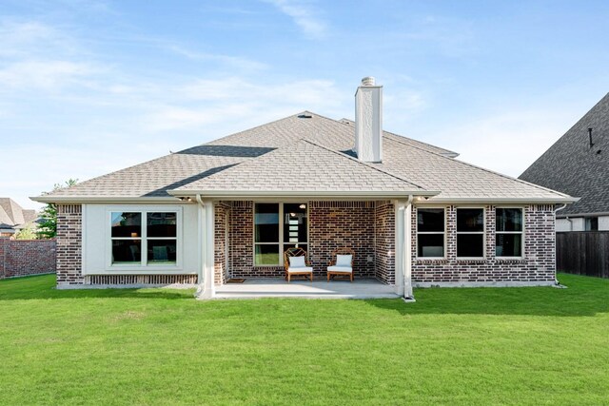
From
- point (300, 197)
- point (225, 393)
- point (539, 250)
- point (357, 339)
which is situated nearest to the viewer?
point (225, 393)

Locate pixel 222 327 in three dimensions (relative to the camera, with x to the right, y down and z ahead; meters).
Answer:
(-1.47, 2.23, 6.86)

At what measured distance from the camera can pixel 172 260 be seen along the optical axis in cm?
1107

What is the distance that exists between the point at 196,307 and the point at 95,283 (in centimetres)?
445

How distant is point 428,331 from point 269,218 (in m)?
7.19

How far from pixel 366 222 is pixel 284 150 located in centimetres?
376

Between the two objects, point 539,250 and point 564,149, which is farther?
point 564,149

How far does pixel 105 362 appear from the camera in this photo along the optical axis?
5195 millimetres

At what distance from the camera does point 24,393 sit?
4.31 metres

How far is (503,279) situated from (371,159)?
532 centimetres

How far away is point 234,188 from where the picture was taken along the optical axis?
8.86m

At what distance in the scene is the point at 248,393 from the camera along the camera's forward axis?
428 cm

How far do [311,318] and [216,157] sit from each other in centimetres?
789

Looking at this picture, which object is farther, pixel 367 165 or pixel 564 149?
pixel 564 149

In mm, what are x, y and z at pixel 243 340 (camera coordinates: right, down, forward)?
(-978, 2199, 6129)

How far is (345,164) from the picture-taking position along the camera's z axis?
10.1 m

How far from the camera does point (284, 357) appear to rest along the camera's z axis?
5.35 meters

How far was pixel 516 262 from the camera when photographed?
11.1 m

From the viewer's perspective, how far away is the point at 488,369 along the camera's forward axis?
4.91 m

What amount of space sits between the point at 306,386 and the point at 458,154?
14.5 metres

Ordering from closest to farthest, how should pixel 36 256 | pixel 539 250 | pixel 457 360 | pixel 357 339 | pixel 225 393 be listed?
pixel 225 393
pixel 457 360
pixel 357 339
pixel 539 250
pixel 36 256

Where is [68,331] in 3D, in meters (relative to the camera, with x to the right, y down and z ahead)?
(-4.11, 2.23, 6.68)

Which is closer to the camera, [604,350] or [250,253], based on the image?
[604,350]
